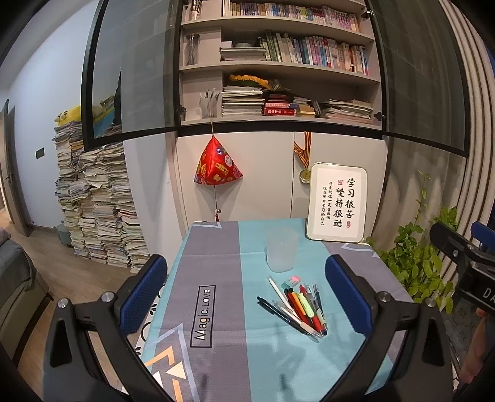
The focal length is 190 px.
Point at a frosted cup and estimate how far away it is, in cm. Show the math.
Pixel: (280, 250)
Edge pixels: (265, 248), (296, 251)
Size in pixels = √((296 − 265)² + (251 − 248)²) = 31 px
Real size ≈ 7.4 cm
Depth = focal length × real size ÷ size in pixels = 190 × 7.4 ÷ 31 = 45.4 cm
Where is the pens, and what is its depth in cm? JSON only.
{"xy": [295, 309], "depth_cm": 32.8}
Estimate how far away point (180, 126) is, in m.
0.760
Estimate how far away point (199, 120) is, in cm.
75.4
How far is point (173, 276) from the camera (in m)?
0.423
